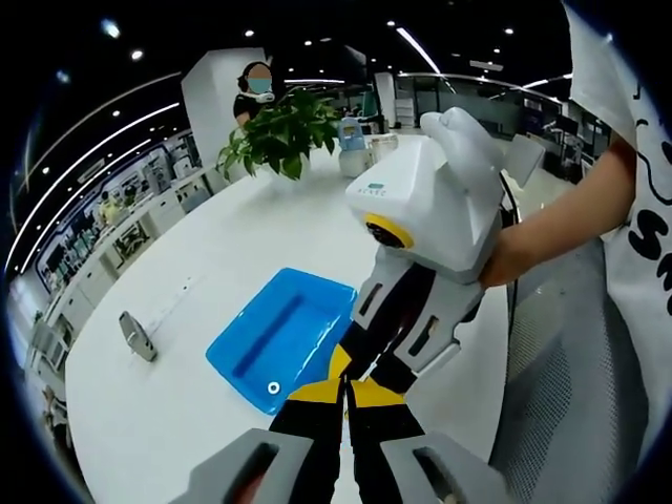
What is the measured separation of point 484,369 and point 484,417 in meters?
0.060

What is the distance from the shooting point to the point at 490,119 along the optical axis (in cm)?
357.2

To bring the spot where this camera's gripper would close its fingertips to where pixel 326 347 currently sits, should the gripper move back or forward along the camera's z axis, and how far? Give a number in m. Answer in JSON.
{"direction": "forward", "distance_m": 0.112}

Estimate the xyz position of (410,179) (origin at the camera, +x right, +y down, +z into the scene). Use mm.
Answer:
(27, -39, 86)

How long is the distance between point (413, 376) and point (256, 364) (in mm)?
213

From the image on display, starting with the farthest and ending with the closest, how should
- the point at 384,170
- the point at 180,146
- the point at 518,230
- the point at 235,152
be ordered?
the point at 180,146 > the point at 235,152 > the point at 518,230 > the point at 384,170

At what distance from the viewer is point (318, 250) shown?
0.418 meters

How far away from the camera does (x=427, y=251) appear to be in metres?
0.097

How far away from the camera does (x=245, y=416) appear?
0.661 feet

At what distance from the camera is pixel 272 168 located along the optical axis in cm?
56.5

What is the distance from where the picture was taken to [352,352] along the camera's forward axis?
0.150 metres

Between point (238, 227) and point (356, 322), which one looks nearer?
point (356, 322)

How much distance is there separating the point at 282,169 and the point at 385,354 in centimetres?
57.9

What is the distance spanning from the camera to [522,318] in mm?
228

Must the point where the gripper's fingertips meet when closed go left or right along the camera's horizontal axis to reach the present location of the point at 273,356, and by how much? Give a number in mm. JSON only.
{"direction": "left", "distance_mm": 98}

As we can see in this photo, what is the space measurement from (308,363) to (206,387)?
0.177 m

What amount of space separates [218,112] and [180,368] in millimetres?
3102

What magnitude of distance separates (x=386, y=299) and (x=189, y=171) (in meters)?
3.781

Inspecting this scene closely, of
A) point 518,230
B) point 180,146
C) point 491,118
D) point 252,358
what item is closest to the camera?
point 518,230

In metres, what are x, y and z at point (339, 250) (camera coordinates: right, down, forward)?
(-0.012, -0.036, 0.408)

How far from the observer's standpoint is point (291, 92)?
470 millimetres

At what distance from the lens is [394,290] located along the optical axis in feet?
0.472

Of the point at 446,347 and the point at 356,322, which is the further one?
the point at 356,322

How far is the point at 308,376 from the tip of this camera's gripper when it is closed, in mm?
110

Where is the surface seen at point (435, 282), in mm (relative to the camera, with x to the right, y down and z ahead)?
(54, 8, 126)

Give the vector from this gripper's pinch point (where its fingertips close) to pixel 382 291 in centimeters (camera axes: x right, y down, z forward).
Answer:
(2.2, -4.4, 3.5)
